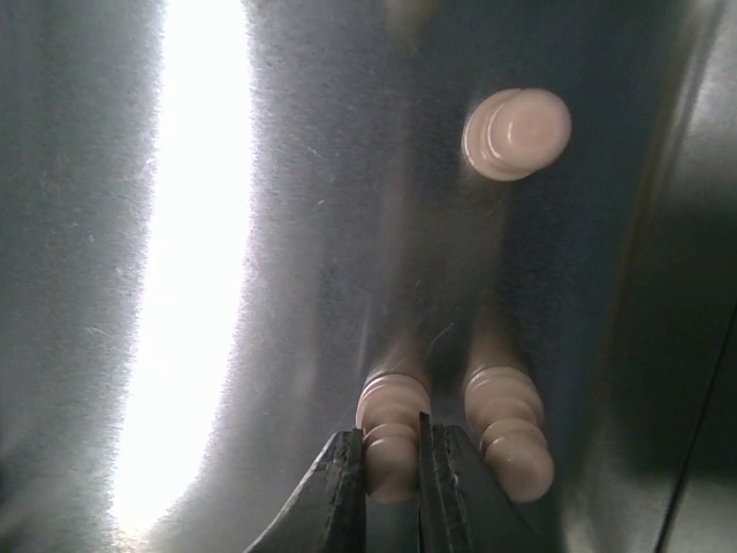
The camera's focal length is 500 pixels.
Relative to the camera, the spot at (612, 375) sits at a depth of 103 mm.
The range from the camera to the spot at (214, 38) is 97 mm.
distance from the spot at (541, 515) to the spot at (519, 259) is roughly 61 mm
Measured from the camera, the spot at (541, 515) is 112 mm away.
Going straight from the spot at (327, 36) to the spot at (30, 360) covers 99 mm.
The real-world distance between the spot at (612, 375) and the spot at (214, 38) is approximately 106 mm.
